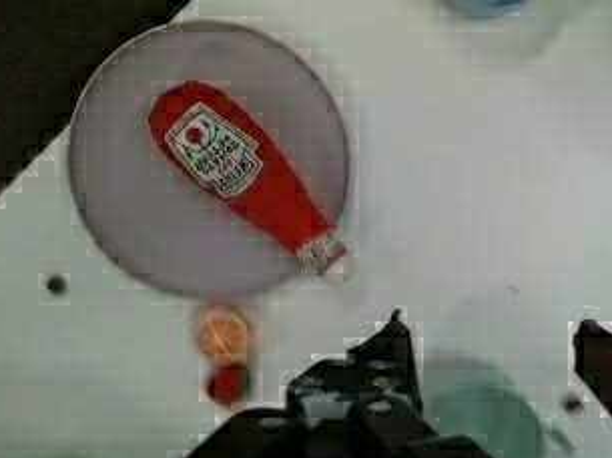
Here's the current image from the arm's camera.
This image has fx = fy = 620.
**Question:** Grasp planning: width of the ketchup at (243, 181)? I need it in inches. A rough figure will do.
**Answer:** 2 in wide.

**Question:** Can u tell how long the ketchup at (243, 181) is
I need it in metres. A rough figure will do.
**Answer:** Best guess, 0.19 m.

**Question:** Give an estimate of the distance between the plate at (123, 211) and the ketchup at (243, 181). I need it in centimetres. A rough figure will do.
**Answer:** Best guess: 12 cm.

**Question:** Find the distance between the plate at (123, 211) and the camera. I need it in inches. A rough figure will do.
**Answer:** 21 in, roughly.

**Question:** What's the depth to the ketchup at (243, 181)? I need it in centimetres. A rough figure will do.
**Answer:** 49 cm or so.

